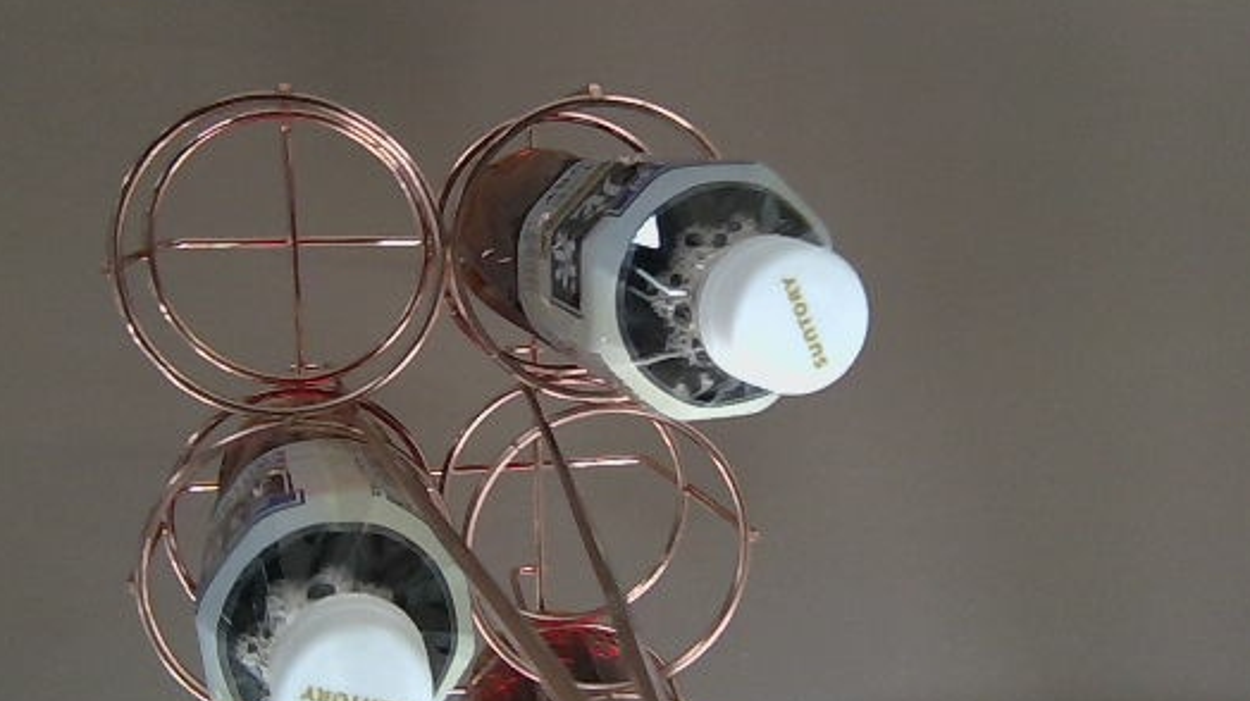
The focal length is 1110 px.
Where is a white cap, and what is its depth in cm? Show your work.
Position in the image: (788, 308)
Opposite edges: (697, 314), (867, 314)
Apparent size = 867 - 697 = 170 px
Physical size ≈ 3.7 cm
Distance from the camera = focal length × physical size / apparent size = 1110 × 3.7 / 170 = 24.2 cm
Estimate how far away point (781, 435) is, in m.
0.585
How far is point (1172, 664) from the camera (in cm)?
63.8
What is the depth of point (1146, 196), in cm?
59.9
